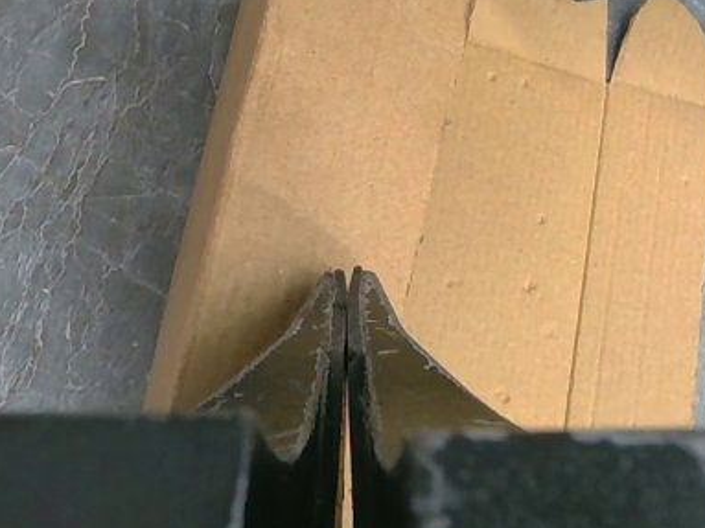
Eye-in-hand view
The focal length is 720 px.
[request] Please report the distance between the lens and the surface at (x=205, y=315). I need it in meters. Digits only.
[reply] 0.140
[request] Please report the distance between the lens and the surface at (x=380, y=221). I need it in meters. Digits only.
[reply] 0.157
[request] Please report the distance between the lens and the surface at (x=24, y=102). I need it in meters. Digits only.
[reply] 0.214
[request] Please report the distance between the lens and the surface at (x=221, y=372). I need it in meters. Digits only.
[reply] 0.143
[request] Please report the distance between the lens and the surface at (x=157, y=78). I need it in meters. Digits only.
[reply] 0.225
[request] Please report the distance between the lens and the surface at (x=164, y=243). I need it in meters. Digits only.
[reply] 0.223
